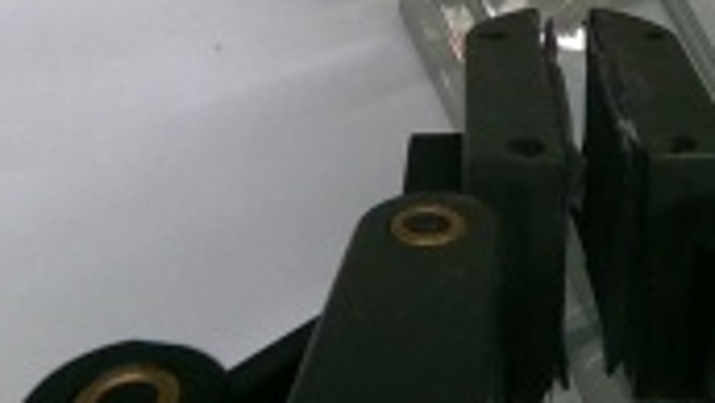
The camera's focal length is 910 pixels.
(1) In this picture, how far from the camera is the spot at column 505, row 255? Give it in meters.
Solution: 0.085 meters or so.
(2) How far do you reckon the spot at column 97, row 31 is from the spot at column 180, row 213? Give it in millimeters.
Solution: Roughly 34 millimeters.
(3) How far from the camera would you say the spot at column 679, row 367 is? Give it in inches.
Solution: It's roughly 3.3 inches from the lens.
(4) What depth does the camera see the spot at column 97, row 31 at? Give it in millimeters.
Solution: 152 millimeters, roughly.
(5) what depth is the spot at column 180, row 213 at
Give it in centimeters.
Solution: It's about 14.5 centimeters away.
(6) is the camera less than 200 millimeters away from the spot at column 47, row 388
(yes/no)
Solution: Yes
